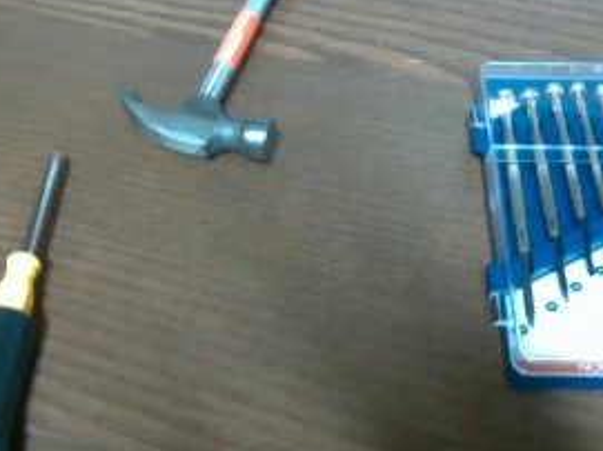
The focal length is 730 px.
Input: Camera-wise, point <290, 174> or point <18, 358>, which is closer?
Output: point <18, 358>
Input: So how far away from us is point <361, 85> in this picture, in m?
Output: approximately 0.299 m
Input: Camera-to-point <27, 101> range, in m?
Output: approximately 0.302 m
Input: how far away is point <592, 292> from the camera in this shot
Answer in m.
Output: approximately 0.226 m
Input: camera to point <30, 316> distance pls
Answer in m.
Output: approximately 0.236 m
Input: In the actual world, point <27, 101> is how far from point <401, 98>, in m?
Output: approximately 0.152 m
